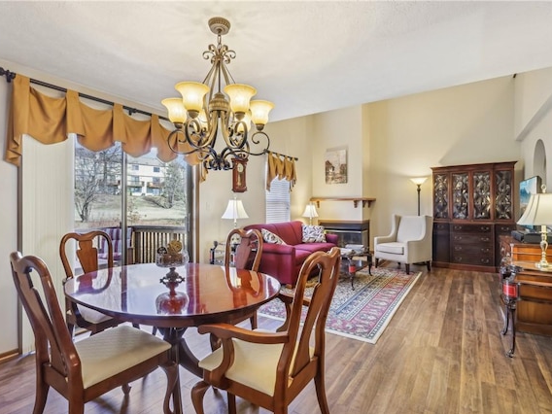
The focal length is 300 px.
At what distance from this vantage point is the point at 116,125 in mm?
3018

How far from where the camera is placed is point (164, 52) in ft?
7.31

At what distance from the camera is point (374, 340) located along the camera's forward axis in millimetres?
2646

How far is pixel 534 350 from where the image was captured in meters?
2.44

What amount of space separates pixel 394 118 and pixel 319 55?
503 cm

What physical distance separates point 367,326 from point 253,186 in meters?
3.12

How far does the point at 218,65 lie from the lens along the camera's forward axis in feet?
6.66

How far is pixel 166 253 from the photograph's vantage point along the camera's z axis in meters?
1.90

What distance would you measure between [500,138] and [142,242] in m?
6.41

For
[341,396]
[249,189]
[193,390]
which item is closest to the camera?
[193,390]

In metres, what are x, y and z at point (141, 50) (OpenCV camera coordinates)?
(-0.97, -1.13, 2.19)

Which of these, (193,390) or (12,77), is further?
(12,77)

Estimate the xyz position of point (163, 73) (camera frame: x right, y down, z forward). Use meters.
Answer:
(-0.96, -1.15, 2.59)

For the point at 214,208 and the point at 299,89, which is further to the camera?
the point at 214,208

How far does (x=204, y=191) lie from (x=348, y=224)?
357cm

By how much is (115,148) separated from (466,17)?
331 cm

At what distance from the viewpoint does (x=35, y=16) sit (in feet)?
5.96

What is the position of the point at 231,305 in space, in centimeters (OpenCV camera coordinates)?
(-22, 48, 147)

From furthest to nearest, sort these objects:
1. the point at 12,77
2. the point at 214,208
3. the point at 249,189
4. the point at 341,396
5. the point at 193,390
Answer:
the point at 249,189 → the point at 214,208 → the point at 12,77 → the point at 341,396 → the point at 193,390

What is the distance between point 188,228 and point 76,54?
232 cm

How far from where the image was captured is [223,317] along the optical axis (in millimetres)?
1412

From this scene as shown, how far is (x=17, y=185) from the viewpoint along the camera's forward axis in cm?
249
